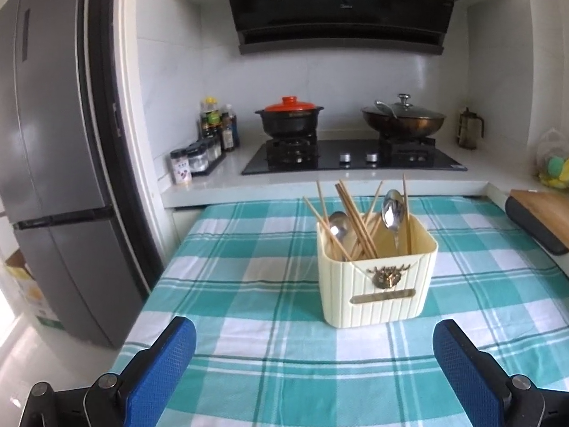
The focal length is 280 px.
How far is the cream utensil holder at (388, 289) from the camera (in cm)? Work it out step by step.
Real size ≈ 16.0 cm
Edge pixels: (319, 277), (434, 266)
Apparent size = √((434 - 319)² + (277 - 266)²) = 116 px
Depth = focal length · real size / apparent size = 280 · 16.0 / 116 = 38.6 cm
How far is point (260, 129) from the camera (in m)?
1.243
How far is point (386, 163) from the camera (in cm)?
89.8
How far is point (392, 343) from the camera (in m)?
0.383
